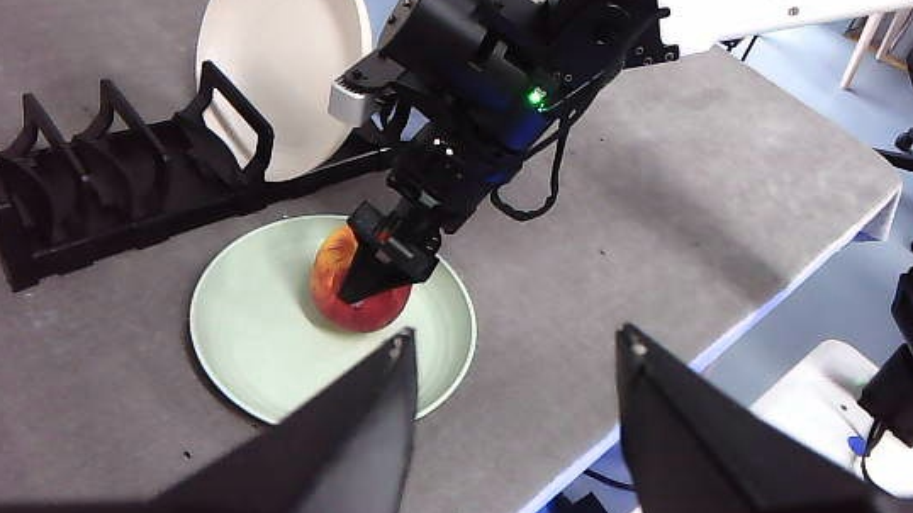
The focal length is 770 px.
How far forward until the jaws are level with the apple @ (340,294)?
34.9 cm.
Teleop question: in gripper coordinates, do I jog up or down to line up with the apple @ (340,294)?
Down.
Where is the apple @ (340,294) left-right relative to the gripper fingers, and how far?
12.0 cm left.
